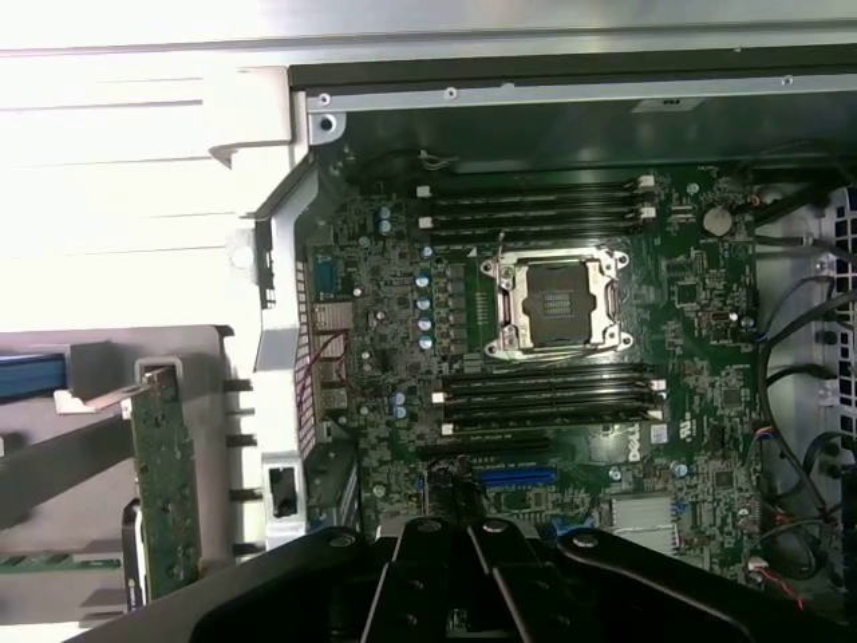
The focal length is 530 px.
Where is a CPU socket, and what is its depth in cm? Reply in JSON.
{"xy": [557, 302], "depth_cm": 35.9}
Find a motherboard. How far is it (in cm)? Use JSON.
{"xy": [545, 331], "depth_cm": 35.9}
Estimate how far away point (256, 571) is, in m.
0.09
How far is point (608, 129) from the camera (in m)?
0.28
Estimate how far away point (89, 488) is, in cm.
36.9
